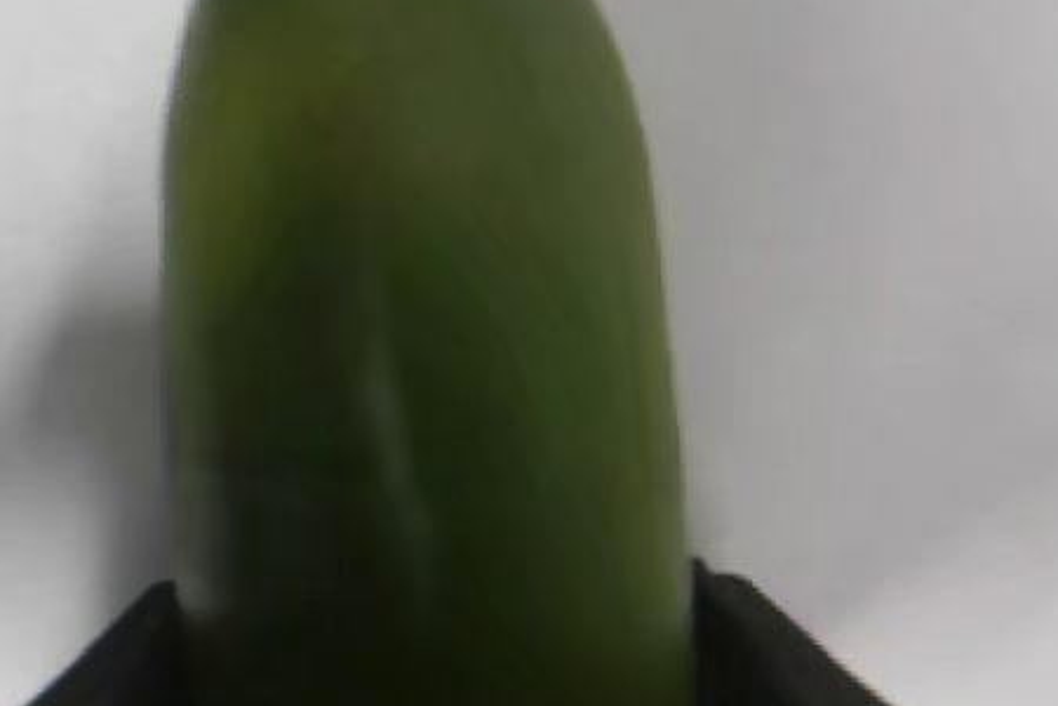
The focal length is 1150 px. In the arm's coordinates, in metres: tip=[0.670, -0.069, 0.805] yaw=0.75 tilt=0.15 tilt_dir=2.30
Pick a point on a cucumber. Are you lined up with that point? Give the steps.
Cucumber: at (429, 445)
Spot straight below the gripper: (445, 662)
Error right in the picture ≈ -0.002 m
Error up in the picture ≈ 0.032 m
Picture right, in the arm's axes = (cos(yaw), sin(yaw)) = (cos(0.75), sin(0.75)) = (0.732, 0.682)
Picture up, in the arm's axes = (-sin(yaw), cos(yaw)) = (-0.682, 0.732)
Move = error right * picture right + error up * picture up = -0.002 * (0.732, 0.682) + 0.032 * (-0.682, 0.732) = (-0.023, 0.022) m
Target = tip + move = (0.670, -0.069) + (-0.023, 0.022) = (0.647, -0.047) m
Distance to move = sqrt((-0.023)^2 + 0.022^2) = 0.032 m
Lined up (within 0.02 m)? 0.032 >= 0.02, so no
